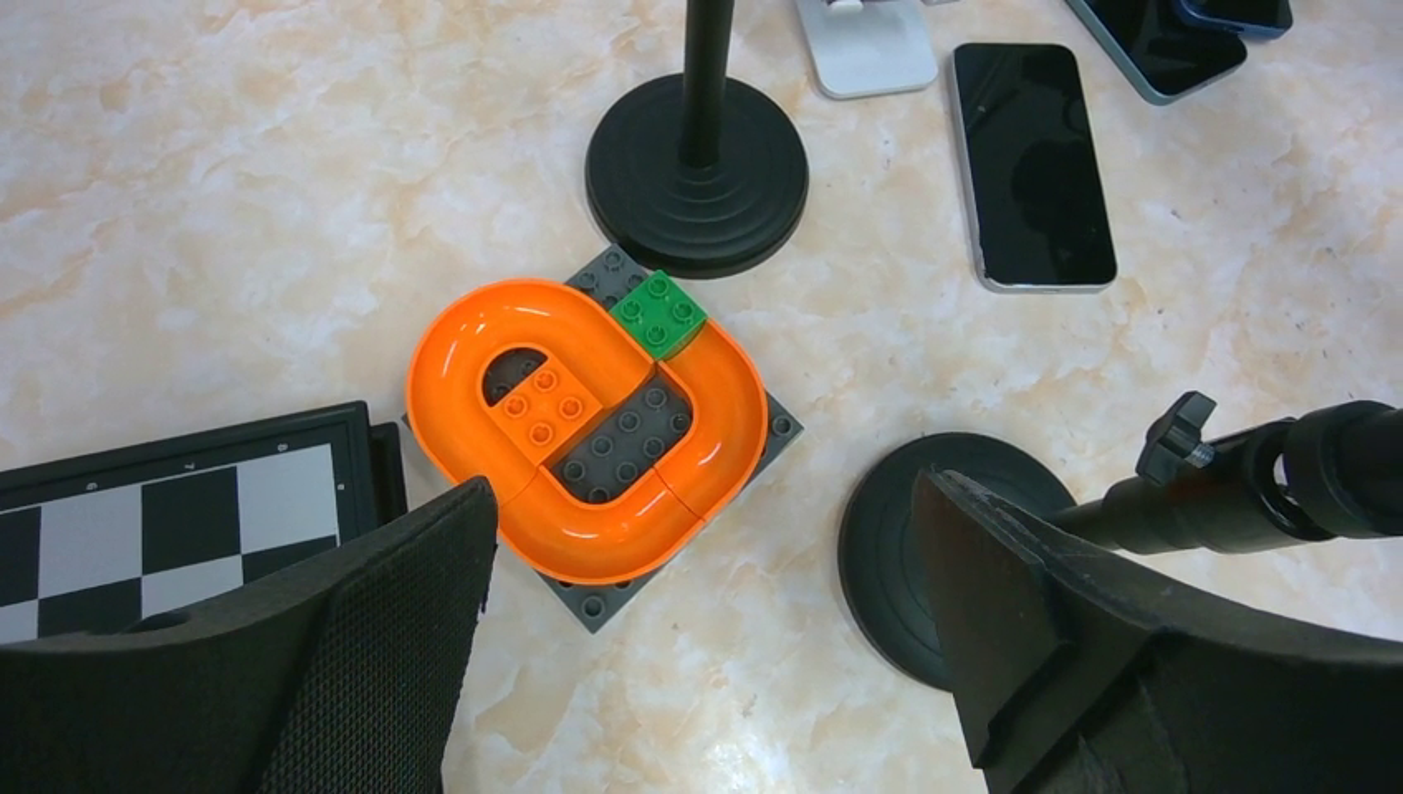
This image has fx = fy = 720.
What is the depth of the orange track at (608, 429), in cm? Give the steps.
Real span: about 14.2 cm
Opposite edges: (474, 290), (702, 527)
Span in the image = sqrt((702 - 474)^2 + (527 - 290)^2) = 329 px
Distance from the camera = focal length * real span / span in the image = 720 * 14.2 / 329 = 31.1 cm
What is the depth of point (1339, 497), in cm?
13.5
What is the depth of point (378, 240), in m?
0.349
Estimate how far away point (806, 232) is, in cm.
36.4
